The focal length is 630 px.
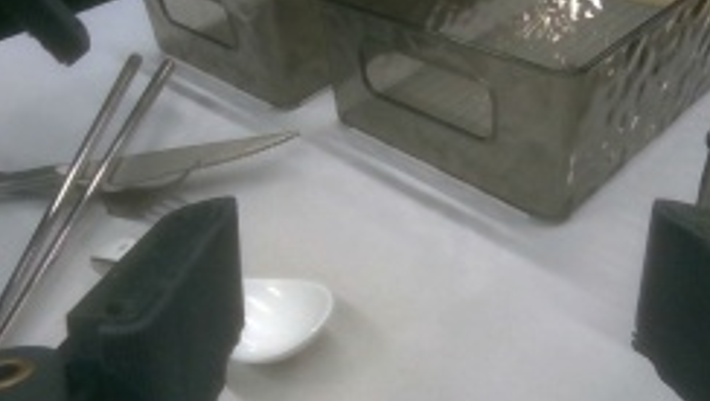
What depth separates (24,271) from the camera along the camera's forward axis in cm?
29.3

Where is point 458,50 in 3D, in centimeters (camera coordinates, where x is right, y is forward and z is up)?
(4.4, 26.4, 6.3)

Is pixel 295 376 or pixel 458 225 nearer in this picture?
pixel 295 376

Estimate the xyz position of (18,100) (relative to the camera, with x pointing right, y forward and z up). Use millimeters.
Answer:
(-224, 431, 67)

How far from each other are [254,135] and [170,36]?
128 mm

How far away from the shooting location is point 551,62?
390mm

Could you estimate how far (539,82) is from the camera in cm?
24.2

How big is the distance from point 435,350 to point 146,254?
0.170 metres

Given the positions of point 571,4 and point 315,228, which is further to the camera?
point 571,4

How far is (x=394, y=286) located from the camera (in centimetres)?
26.1

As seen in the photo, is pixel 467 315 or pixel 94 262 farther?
pixel 94 262

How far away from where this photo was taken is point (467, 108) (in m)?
0.279

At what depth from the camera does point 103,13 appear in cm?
53.5

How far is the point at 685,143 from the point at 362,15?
175 millimetres

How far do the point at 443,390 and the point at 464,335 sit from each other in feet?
0.083

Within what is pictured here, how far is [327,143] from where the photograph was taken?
349mm

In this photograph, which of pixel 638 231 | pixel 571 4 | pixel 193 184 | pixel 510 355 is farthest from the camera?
pixel 571 4

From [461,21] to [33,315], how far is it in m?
0.297

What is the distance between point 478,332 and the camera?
23.8cm

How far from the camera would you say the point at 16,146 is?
1.256ft

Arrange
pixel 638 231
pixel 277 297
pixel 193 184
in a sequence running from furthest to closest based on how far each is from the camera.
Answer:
pixel 193 184 → pixel 638 231 → pixel 277 297

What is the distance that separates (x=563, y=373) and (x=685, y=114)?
0.616 ft

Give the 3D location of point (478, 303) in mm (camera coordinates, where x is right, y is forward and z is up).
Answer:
(49, 248, -41)
